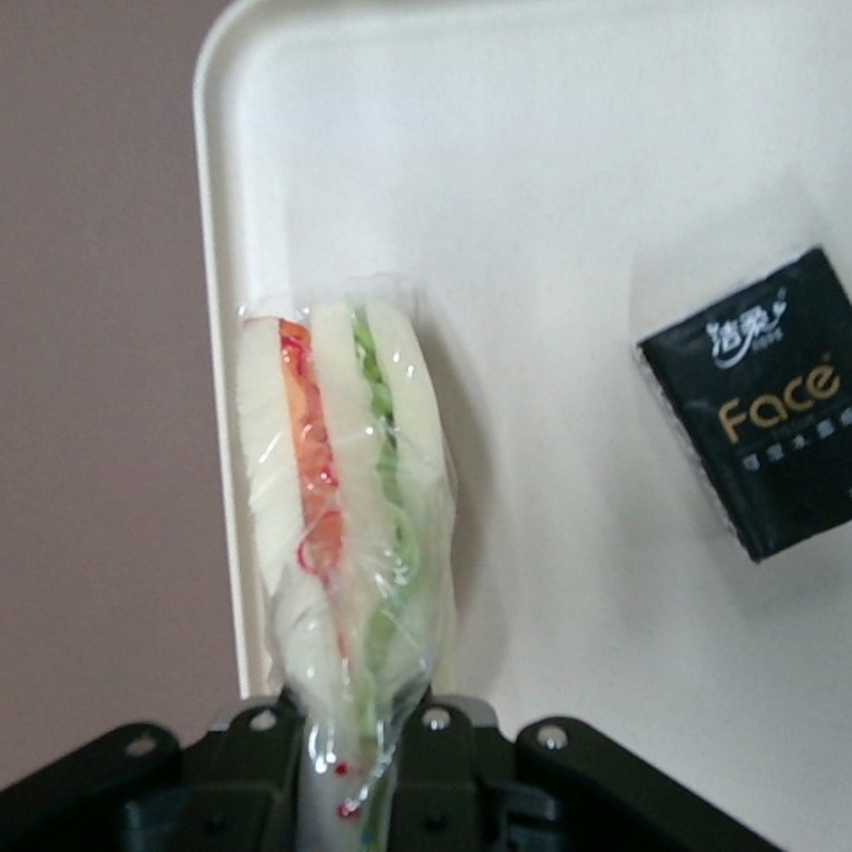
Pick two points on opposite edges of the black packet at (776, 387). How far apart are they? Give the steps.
Actual size ≈ 7.0 cm
Endpoints: (727, 296), (848, 520)
Apparent size = sqrt((848 - 727)^2 + (520 - 296)^2) = 255 px
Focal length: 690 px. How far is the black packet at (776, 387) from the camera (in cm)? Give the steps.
Depth = focal length * actual size / apparent size = 690 * 7.0 / 255 = 18.9 cm
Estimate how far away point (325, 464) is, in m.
0.164
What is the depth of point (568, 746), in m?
0.099
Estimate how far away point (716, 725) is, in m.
0.228
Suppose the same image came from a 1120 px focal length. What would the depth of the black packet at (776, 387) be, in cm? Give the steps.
Depth = focal length * actual size / apparent size = 1120 * 7.0 / 255 = 30.7 cm
